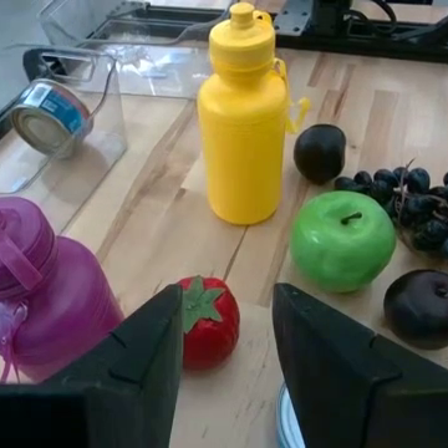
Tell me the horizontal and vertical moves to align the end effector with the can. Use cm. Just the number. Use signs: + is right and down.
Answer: (-16, -2)
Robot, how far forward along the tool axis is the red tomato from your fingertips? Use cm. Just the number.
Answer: 14
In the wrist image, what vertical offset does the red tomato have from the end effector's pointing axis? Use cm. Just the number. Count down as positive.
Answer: 10
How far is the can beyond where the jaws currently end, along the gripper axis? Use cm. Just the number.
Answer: 35
